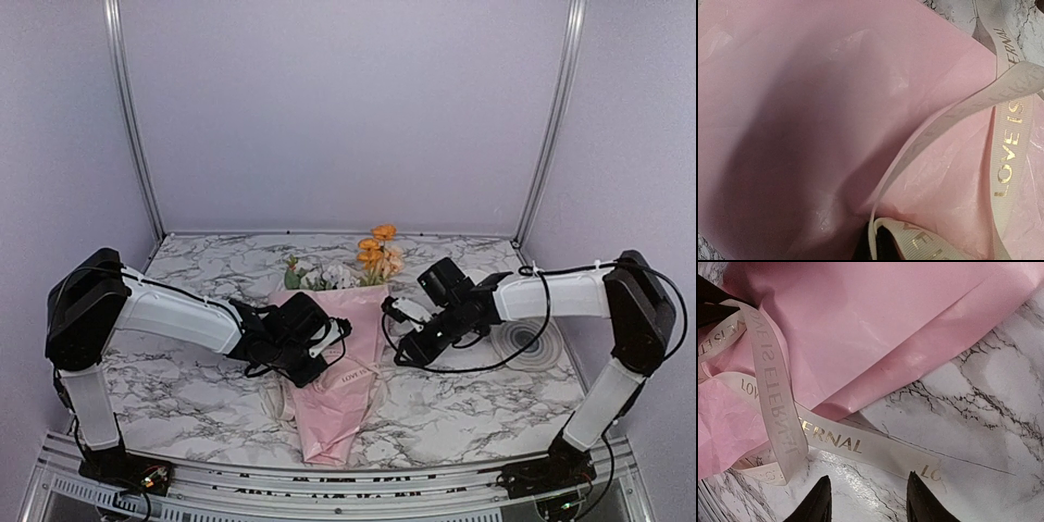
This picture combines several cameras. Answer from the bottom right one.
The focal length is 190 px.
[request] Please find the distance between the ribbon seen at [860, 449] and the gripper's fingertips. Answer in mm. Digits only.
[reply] 39
